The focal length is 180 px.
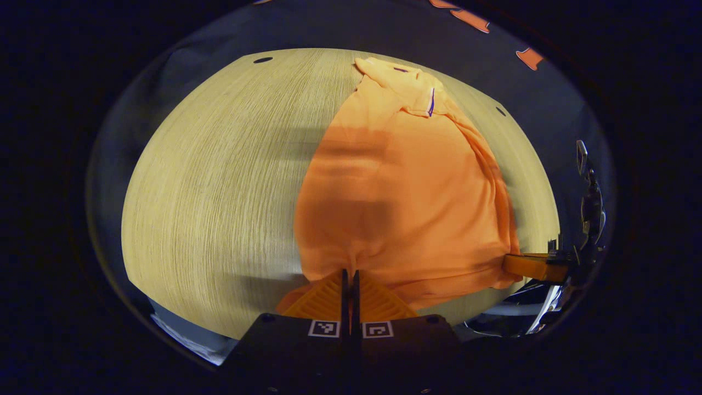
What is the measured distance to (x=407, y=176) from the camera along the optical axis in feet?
0.58

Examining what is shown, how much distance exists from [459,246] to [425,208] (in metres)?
0.06

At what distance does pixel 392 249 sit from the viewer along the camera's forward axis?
0.487 feet

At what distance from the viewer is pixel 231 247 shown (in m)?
0.14

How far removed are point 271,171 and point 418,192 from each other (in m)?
0.16

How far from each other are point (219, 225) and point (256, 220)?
47 millimetres

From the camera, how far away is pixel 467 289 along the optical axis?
14.6 centimetres

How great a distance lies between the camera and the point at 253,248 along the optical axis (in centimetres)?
14.1

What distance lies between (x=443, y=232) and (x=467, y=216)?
47 millimetres

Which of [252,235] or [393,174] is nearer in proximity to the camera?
[252,235]

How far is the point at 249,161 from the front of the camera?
0.17 m

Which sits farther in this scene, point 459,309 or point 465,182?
point 465,182

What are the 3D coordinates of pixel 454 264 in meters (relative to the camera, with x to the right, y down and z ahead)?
(0.109, 0.074, 0.152)

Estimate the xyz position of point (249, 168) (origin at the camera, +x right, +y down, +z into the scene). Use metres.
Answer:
(-0.114, -0.044, 0.168)

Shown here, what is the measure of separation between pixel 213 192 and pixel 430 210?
0.781ft

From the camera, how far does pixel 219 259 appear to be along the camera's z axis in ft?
0.43

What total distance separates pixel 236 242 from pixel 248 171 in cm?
8.7

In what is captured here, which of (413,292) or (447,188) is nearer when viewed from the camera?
(413,292)

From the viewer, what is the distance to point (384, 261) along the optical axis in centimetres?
14.4

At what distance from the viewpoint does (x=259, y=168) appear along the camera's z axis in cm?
16.9

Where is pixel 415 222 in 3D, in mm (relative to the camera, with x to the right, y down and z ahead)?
(61, 21, 159)
